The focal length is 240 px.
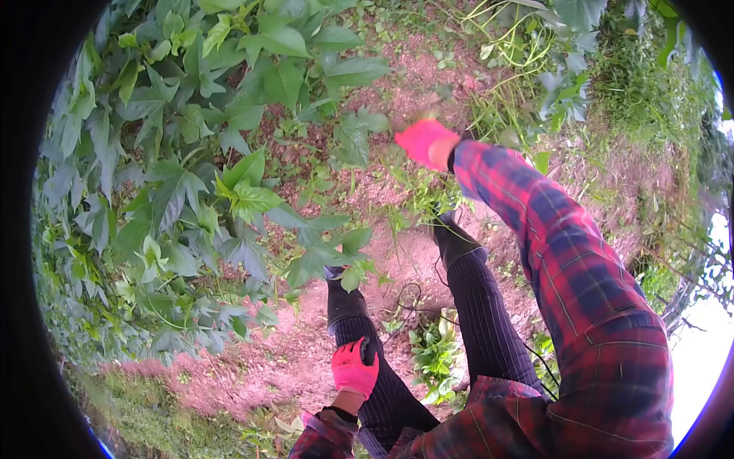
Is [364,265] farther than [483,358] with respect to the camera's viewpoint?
Yes

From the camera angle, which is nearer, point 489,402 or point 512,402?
point 512,402

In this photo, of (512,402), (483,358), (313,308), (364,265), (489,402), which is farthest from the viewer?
(313,308)

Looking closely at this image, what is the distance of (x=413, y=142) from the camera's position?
42.4 cm

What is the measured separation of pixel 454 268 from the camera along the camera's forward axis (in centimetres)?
59.8

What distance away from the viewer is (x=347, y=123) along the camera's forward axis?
36.9cm

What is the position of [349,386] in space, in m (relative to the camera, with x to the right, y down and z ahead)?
(-0.041, 0.305, 0.387)

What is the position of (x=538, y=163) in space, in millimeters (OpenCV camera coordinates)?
(407, -159, 439)

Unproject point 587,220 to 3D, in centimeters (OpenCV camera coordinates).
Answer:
(23.7, -0.9, 17.0)

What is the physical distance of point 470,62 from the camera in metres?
0.449

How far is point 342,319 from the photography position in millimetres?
644

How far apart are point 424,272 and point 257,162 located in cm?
78.7

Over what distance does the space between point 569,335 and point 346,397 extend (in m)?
0.412

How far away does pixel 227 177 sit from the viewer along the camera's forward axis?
0.264 m

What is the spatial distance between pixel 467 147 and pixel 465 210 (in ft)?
1.944

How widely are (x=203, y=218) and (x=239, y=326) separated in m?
0.568

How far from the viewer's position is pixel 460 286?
527 millimetres

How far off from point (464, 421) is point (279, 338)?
987mm

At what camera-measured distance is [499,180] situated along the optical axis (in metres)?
0.259

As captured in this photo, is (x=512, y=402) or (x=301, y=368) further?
(x=301, y=368)

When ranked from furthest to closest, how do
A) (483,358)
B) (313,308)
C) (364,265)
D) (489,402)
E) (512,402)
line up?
1. (313,308)
2. (364,265)
3. (483,358)
4. (489,402)
5. (512,402)

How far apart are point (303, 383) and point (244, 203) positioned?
3.527 ft

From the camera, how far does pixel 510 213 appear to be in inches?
9.90
